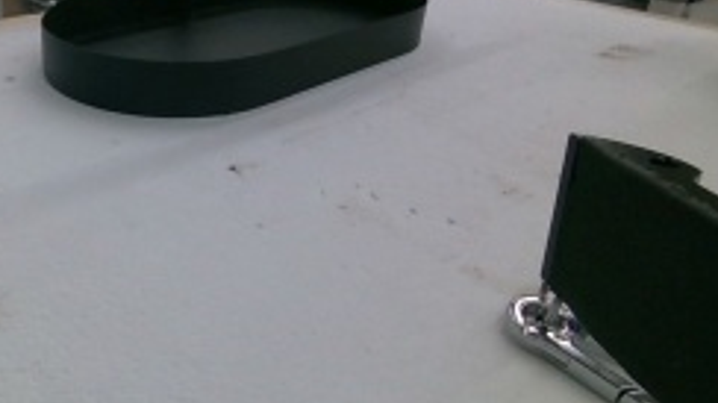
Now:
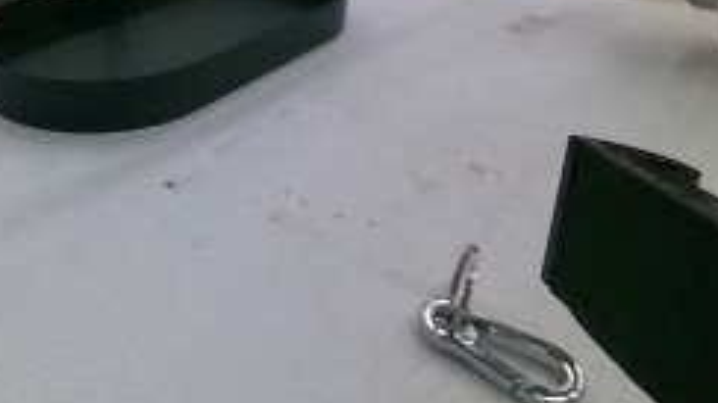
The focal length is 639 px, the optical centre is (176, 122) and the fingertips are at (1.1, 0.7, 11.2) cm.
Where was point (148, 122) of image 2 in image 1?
[213, 111]
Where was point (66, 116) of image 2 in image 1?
[130, 98]
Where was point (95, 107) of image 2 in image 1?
[161, 90]
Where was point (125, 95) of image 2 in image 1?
[191, 81]
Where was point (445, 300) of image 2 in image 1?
[536, 297]
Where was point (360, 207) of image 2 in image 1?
[437, 205]
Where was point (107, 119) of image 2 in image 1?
[172, 103]
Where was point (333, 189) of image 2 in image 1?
[408, 186]
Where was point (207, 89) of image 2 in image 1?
[276, 85]
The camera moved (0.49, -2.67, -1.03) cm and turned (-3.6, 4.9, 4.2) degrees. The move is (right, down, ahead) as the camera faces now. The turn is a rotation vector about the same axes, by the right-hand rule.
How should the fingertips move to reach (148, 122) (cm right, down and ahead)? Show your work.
In image 1: (213, 111)
Lens distortion: small
Corrected for the turn = (213, 111) rotated by (3.6, -4.9, -4.2) degrees = (156, 70)
Parallax in y = 70 - 122 = -52 px
Pixels from centre = 70 - 122 = -52 px
Depth = (focal length × move down - pixels from centre × move ahead) / parallax = (639 × (-2.67) - (-52) × (-1.03)) / (-52) = (-1706.13 - 53.56) / (-52) = -1759.69 / (-52) = 33.8 cm
Right of the camera = (x - centre x) × depth / focal length = (148 - 176) × 33.8 / 639 = -1.5 cm
Down from the camera = (y - centre y) × depth / focal length = (122 - 122) × 33.8 / 639 = 0.0 cm
From the fingertips = (right, down, depth) - fingertips = (-1.5, 0.0, 33.8) - (1.1, 0.7, 11.2) = (-2.6, -0.7, 22.6) cm
Between the fingers? no
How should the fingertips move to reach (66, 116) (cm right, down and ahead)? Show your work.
In image 1: (130, 98)
Lens distortion: small
Corrected for the turn = (130, 98) rotated by (3.6, -4.9, -4.2) degrees = (71, 63)
Parallax in y = 63 - 116 = -53 px
Pixels from centre = 63 - 122 = -59 px
Depth = (focal length × move down - pixels from centre × move ahead) / parallax = (639 × (-2.67) - (-59) × (-1.03)) / (-53) = (-1706.13 - 60.77) / (-53) = -1766.9 / (-53) = 33.3 cm
Right of the camera = (x - centre x) × depth / focal length = (66 - 176) × 33.3 / 639 = -5.7 cm
Down from the camera = (y - centre y) × depth / focal length = (116 - 122) × 33.3 / 639 = -0.3 cm
From the fingertips = (right, down, depth) - fingertips = (-5.7, -0.3, 33.3) - (1.1, 0.7, 11.2) = (-6.8, -1.0, 22.1) cm
Between the fingers? no
